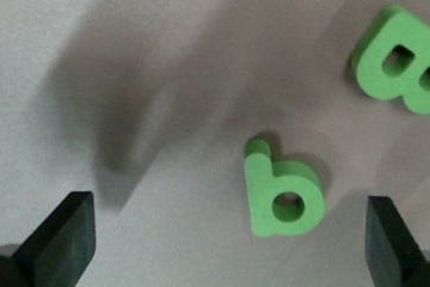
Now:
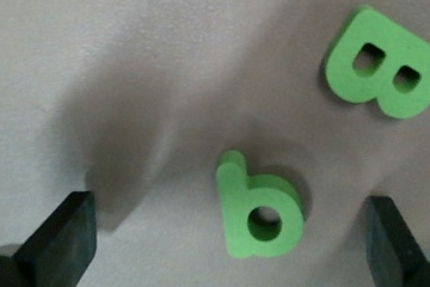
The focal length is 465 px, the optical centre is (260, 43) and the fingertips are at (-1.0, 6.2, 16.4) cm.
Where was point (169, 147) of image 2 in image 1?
[182, 130]
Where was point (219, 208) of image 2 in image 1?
[243, 193]
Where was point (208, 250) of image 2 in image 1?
[229, 224]
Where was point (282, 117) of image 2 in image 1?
[307, 108]
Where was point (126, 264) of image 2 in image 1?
[130, 235]
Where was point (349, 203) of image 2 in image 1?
[369, 189]
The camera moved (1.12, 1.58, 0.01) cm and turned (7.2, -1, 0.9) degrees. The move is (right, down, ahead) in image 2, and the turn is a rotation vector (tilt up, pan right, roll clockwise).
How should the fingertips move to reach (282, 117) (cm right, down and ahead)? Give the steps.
In image 1: (307, 108)
Lens distortion: small
Without the rotation = (307, 108) rotated by (-7.2, 1, -0.9) degrees = (318, 168)
Shift in y = 168 − 117 = 51 px
Pixels from centre = 168 − 43 = 125 px
Depth = (focal length × move down − pixels from centre × move ahead) ÷ shift = (465 × 1.58 − 125 × 0.01) ÷ 51 = (734.7 − 1.25) ÷ 51 = 733.45 ÷ 51 = 14.4 cm
Right of the camera = (x − centre x) × depth ÷ focal length = (282 − 260) × 14.4 ÷ 465 = 0.7 cm
Down from the camera = (y − centre y) × depth ÷ focal length = (117 − 43) × 14.4 ÷ 465 = 2.3 cm
Offset = (right, down, depth) − fingertips = (0.7, 2.3, 14.4) − (-1.0, 6.2, 16.4) = (1.7, -3.9, -2.0) cm
Between the fingers? no
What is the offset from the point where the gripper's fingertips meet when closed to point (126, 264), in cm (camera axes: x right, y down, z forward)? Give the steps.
In image 1: (130, 235)
Lens distortion: small
Without the rotation = (130, 235) rotated by (-7.2, 1, -0.9) degrees = (134, 309)
Shift in y = 309 − 264 = 45 px
Pixels from centre = 309 − 43 = 266 px
Depth = (focal length × move down − pixels from centre × move ahead) ÷ shift = (465 × 1.58 − 266 × 0.01) ÷ 45 = (734.7 − 2.66) ÷ 45 = 732.04 ÷ 45 = 16.3 cm
Right of the camera = (x − centre x) × depth ÷ focal length = (126 − 260) × 16.3 ÷ 465 = -4.7 cm
Down from the camera = (y − centre y) × depth ÷ focal length = (264 − 43) × 16.3 ÷ 465 = 7.7 cm
Offset = (right, down, depth) − fingertips = (-4.7, 7.7, 16.3) − (-1.0, 6.2, 16.4) = (-3.7, 1.5, -0.1) cm
Between the fingers? maybe
